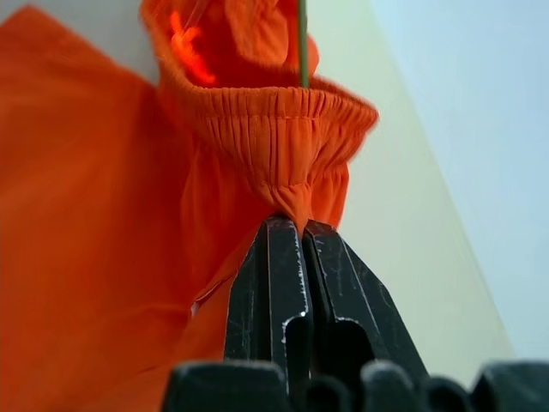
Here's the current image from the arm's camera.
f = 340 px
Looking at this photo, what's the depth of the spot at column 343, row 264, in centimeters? 7.0 cm.
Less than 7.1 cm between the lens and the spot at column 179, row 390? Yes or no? yes
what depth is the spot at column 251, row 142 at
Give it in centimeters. Estimated at 9.4 cm.
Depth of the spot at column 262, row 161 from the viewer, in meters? Looks like 0.093 m.
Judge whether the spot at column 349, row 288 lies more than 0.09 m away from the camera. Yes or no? no
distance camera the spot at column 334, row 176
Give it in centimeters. Looks like 11.0 cm.
